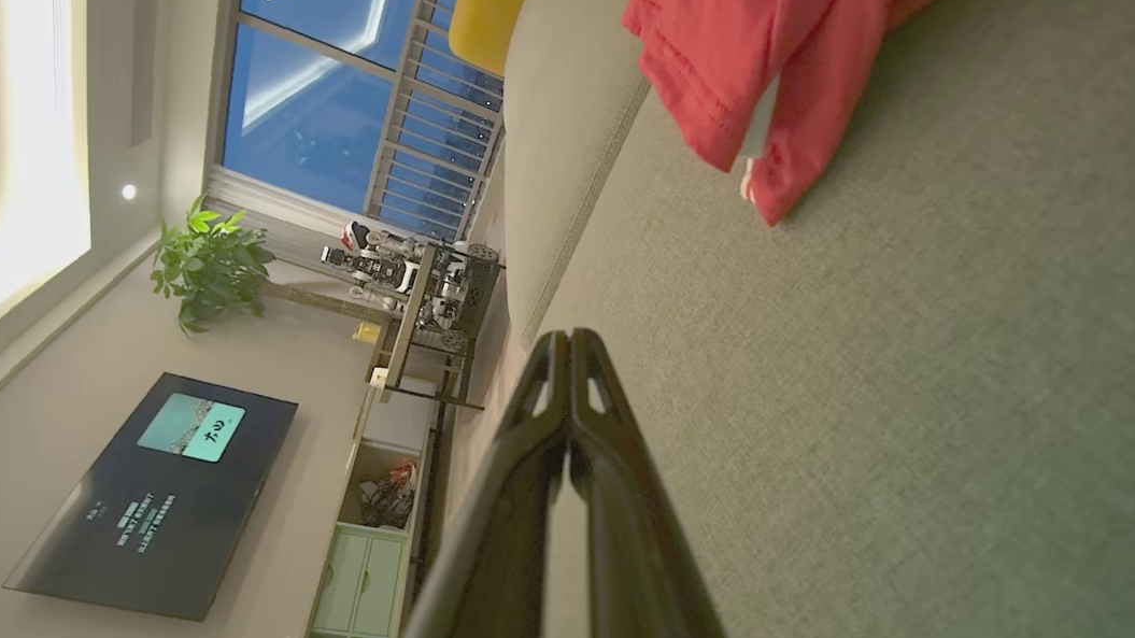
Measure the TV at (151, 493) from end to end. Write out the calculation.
Physical size ~ 105.4 cm
Edges: (103, 604), (201, 381)
Apparent size = sqrt((201 - 103)**2 + (604 - 381)**2) = 244 px
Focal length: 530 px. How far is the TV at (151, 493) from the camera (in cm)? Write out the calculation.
Depth = focal length * physical size / apparent size = 530 * 105.4 / 244 = 228.9 cm
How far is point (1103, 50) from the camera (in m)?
0.119
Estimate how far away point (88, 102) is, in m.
2.702
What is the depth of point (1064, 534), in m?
0.110
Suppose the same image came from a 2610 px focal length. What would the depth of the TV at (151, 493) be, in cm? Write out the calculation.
Depth = focal length * physical size / apparent size = 2610 * 105.4 / 244 = 1127.4 cm
